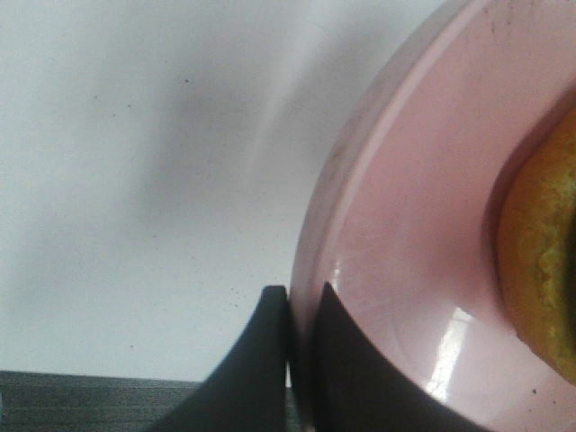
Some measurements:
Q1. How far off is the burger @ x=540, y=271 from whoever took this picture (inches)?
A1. 5.0 inches

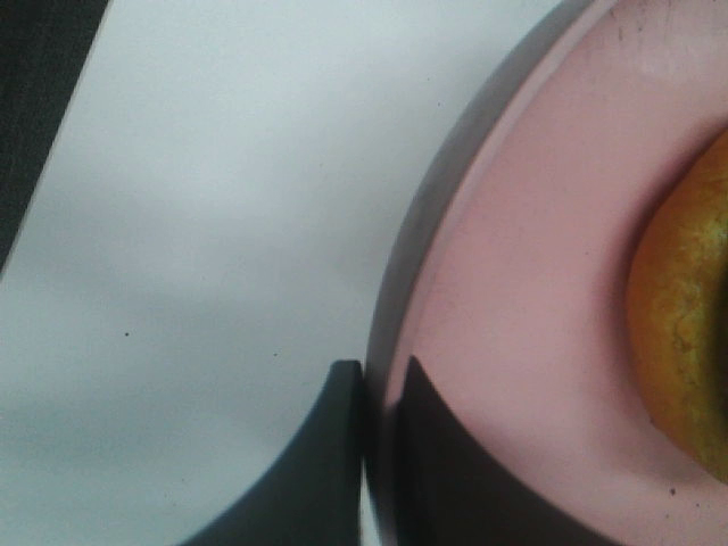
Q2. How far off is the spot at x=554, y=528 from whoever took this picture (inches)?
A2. 2.6 inches

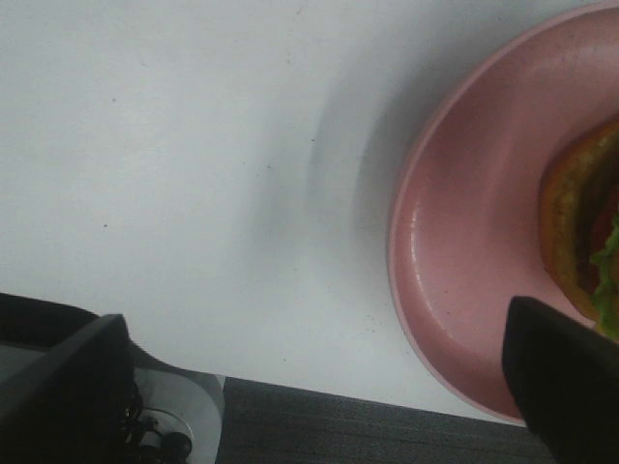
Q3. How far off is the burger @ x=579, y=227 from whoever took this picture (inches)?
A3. 9.2 inches

